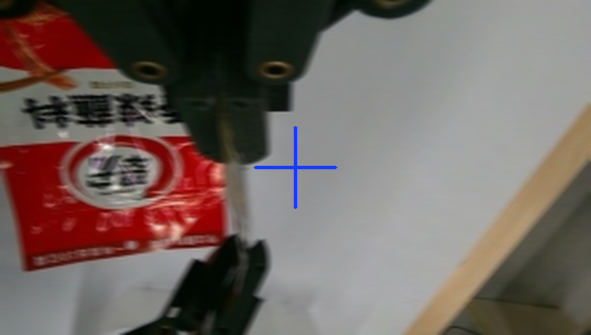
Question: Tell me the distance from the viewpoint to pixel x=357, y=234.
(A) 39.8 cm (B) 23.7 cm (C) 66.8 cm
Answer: A

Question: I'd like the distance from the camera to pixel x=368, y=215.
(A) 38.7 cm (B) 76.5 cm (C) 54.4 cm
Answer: A

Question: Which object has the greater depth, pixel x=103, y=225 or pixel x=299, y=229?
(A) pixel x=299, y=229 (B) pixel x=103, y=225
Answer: A

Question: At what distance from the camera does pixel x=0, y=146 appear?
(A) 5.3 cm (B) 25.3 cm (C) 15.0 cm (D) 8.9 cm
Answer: B

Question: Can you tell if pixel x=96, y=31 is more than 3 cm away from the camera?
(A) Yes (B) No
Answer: A

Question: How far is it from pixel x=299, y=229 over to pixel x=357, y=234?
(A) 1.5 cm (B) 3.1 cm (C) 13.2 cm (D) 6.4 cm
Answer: D

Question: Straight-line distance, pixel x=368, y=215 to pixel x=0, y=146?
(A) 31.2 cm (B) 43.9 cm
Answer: A

